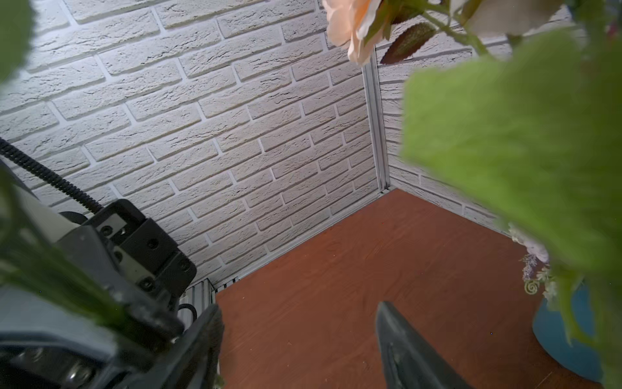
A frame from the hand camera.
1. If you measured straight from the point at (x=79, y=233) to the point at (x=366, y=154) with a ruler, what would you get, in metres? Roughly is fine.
Straight line: 0.82 m.
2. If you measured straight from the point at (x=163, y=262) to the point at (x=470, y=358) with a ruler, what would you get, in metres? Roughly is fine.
Straight line: 0.48 m.
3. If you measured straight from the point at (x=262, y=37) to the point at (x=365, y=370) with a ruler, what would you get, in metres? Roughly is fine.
Straight line: 0.72 m.
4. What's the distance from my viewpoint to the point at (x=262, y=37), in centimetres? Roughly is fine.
The point at (x=262, y=37) sits about 56 cm away.
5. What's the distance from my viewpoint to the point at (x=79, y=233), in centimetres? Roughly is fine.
Roughly 10 cm from the viewpoint.
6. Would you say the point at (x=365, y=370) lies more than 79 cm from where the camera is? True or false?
False
